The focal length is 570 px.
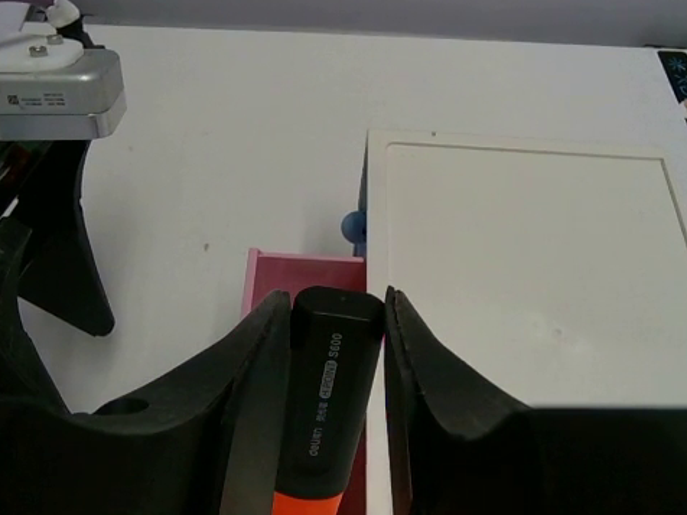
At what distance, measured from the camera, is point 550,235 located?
0.925 feet

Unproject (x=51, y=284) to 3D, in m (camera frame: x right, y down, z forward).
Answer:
(-0.161, 0.015, 0.316)

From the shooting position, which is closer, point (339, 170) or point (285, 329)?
point (285, 329)

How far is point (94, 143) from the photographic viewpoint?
0.49m

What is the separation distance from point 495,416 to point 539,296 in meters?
0.21

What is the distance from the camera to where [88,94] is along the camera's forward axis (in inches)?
7.72

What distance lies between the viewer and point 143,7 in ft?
1.98

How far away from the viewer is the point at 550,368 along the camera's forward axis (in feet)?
0.82

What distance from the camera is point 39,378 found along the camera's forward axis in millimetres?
240

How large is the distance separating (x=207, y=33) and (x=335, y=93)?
0.490ft

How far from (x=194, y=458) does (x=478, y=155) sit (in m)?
0.27

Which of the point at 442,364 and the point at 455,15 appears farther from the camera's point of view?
the point at 455,15

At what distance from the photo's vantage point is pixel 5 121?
200mm

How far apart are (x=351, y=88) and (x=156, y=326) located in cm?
28.4

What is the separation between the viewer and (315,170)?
0.49 meters

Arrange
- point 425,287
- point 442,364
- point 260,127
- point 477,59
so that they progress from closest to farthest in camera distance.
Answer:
point 442,364, point 425,287, point 260,127, point 477,59

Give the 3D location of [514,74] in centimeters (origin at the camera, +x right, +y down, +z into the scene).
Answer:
(17.4, -18.6, 56.1)

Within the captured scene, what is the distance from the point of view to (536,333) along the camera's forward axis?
10.09 inches

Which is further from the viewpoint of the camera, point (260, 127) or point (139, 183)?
point (260, 127)

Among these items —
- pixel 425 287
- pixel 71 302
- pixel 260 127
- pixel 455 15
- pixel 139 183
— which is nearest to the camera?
pixel 425 287

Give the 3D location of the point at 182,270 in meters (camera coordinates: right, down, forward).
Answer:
(-0.123, 0.010, 0.440)

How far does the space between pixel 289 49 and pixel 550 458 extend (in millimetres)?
574

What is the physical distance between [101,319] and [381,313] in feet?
0.81
